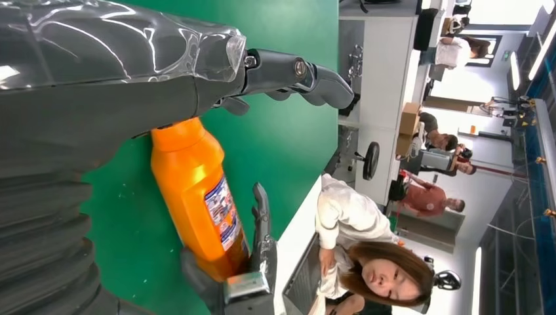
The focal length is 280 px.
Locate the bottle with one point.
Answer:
(197, 197)

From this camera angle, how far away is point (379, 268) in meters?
0.927

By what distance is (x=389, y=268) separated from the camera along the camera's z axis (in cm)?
91.5

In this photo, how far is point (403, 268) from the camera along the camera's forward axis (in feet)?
2.954
